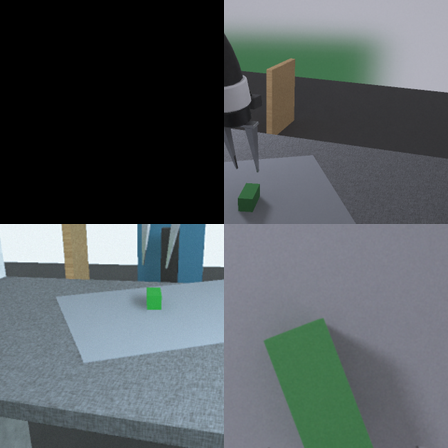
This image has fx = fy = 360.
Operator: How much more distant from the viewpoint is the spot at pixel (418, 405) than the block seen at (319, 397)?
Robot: 3.8 cm
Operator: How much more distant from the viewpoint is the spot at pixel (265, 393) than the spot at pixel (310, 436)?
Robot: 2.6 cm
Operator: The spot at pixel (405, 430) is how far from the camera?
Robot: 20.9 cm
